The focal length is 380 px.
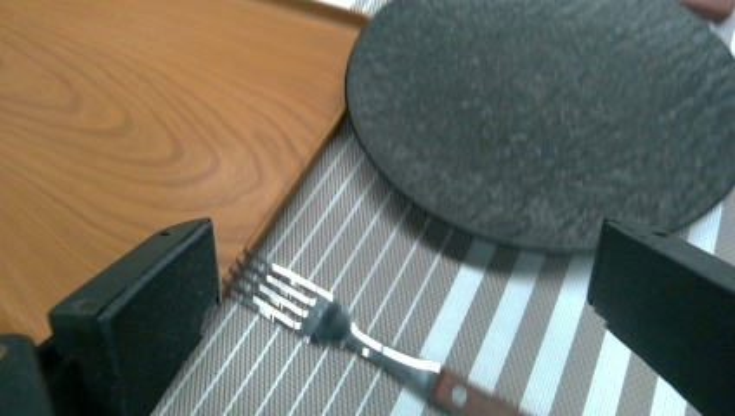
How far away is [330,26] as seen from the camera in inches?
10.51

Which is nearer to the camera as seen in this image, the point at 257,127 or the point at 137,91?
the point at 257,127

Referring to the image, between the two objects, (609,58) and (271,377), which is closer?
(271,377)

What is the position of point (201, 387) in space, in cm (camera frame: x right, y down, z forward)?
(-7.4, 8.1, 16.9)

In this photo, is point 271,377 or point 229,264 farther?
point 229,264

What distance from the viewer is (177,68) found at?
26.0 cm

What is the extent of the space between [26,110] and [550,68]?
0.341 meters

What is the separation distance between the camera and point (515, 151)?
197 millimetres

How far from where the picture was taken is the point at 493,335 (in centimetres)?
17.0

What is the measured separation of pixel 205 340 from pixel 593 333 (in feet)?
0.584

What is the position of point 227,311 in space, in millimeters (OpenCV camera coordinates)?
(-68, 51, 183)

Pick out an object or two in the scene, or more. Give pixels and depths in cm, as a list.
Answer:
- striped mat (486, 319): 17.3 cm

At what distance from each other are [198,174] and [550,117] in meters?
0.201

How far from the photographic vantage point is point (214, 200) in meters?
0.210

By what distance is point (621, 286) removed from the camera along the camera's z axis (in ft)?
0.269

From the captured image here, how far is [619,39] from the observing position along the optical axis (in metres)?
0.222

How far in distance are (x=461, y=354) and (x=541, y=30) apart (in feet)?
0.656

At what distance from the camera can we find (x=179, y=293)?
2.88 inches
